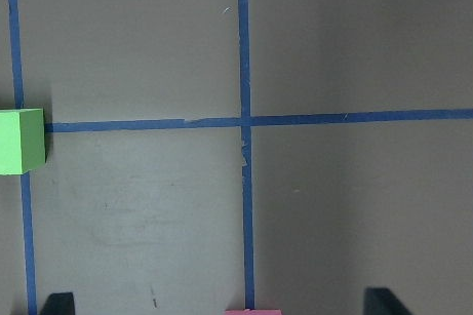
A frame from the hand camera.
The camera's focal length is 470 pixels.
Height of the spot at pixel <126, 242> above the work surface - 0 centimeters.
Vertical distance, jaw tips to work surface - 34 centimeters.
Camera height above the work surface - 50 centimeters.
